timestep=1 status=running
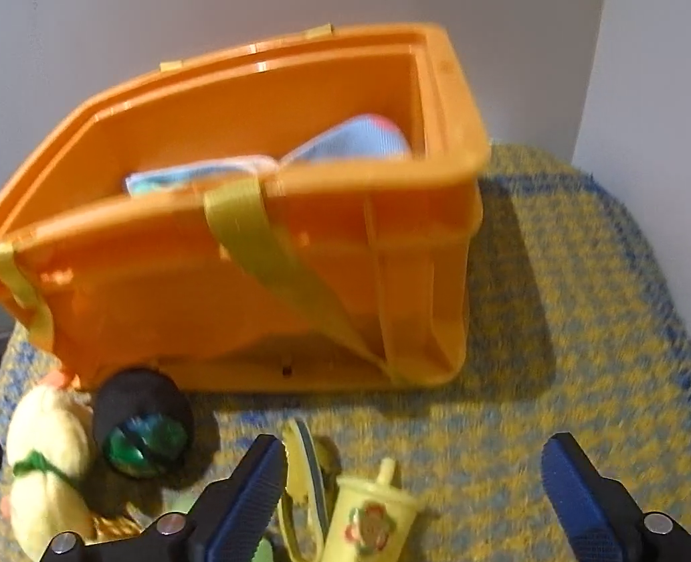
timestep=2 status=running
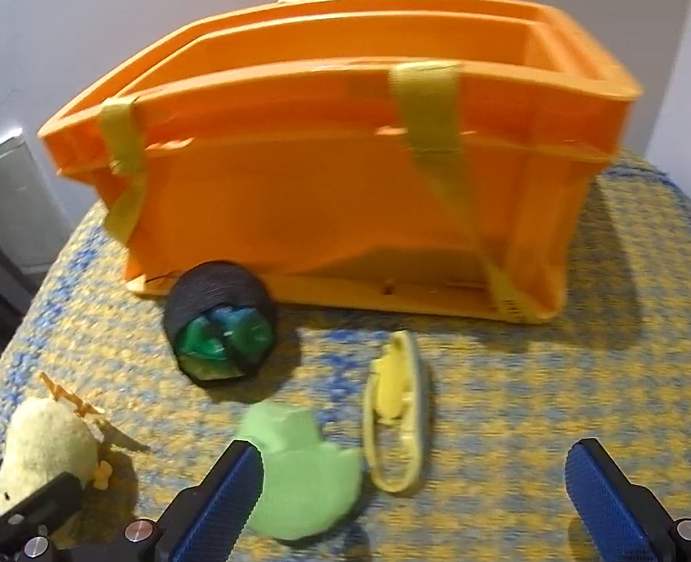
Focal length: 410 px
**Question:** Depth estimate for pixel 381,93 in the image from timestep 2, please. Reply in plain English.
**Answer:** Somewhere near 12.3 centimetres.

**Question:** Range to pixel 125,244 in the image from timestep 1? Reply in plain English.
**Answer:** I'd estimate 14.0 centimetres.

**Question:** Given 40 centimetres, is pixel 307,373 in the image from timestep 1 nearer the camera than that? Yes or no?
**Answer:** yes

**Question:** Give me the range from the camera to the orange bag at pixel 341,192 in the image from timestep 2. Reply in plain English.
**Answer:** Somewhere near 16.6 centimetres.

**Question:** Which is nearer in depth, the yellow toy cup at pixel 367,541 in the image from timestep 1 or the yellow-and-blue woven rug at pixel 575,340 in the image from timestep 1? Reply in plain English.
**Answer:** Should be the yellow toy cup.

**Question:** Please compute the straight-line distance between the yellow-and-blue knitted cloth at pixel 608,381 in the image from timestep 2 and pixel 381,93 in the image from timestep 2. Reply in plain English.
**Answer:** Close to 19.0 centimetres.

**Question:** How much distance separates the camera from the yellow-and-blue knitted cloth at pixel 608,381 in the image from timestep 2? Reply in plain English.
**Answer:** 18.8 centimetres.

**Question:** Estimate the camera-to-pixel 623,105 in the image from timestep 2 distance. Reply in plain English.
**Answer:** That's 10.2 centimetres.

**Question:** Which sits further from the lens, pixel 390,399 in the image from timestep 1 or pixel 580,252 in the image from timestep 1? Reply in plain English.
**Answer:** I think pixel 580,252 in the image from timestep 1.

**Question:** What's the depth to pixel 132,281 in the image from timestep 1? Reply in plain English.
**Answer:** Somewhere near 16.5 centimetres.

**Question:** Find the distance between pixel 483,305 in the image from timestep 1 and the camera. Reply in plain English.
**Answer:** It's about 25.5 centimetres away.

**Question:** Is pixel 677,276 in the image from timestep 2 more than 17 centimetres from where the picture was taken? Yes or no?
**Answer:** yes

